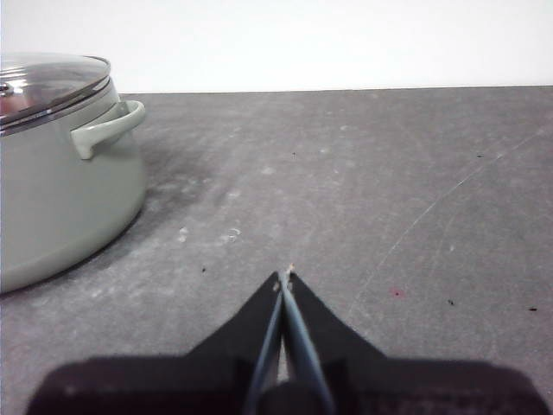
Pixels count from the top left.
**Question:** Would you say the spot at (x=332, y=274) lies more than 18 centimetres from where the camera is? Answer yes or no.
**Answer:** Yes.

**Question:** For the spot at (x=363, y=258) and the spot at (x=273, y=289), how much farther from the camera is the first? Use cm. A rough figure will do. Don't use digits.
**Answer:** Twenty-two centimetres.

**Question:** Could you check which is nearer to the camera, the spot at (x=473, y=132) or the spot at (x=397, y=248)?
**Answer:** The spot at (x=397, y=248).

